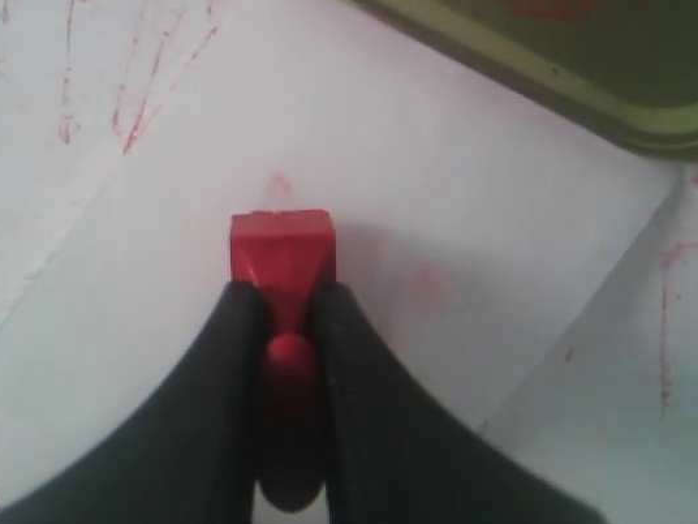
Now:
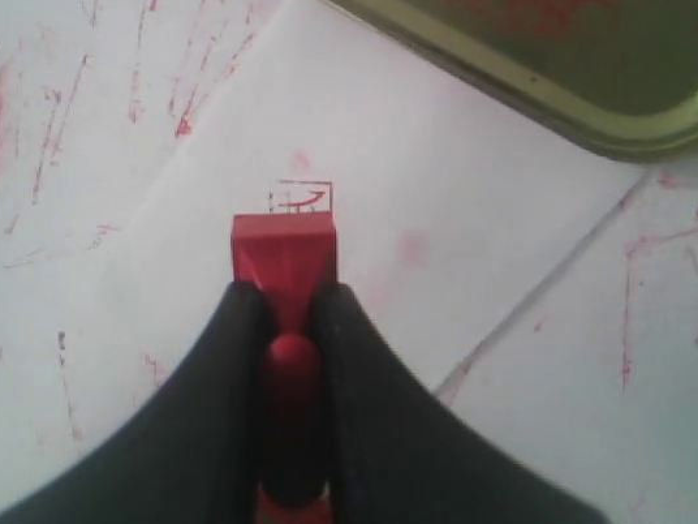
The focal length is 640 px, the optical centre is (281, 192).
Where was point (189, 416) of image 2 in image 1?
on the gripper
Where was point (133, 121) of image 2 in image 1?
[65, 143]
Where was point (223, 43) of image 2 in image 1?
[179, 39]
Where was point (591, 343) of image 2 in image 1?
[629, 364]
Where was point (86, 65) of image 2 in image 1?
out of view
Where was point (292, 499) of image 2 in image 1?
moved
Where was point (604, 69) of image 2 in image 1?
[634, 55]
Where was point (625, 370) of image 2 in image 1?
[666, 391]
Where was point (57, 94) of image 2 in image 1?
out of view
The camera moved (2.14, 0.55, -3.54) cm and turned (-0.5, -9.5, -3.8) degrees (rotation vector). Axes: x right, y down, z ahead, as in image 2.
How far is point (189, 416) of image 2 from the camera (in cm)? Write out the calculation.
In image 1: it moves with the camera, so can't triangulate
Estimated depth ≈ 7.7 cm
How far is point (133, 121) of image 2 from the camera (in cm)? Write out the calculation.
In image 1: (65, 143)
Lens distortion: small
With the camera's turn undone = (65, 143) rotated by (0.5, 9.5, 3.8) degrees = (181, 129)
Shift in x = 181 - 133 = 48 px
Pixels from centre = 181 - 281 = -100 px
Depth = (focal length · move right - pixels from centre · move ahead) / shift = (640 · 2.14 - (-100) · (-3.54)) / 48 = (1369.6 - 354) / 48 = 1015.6 / 48 = 21.2 cm
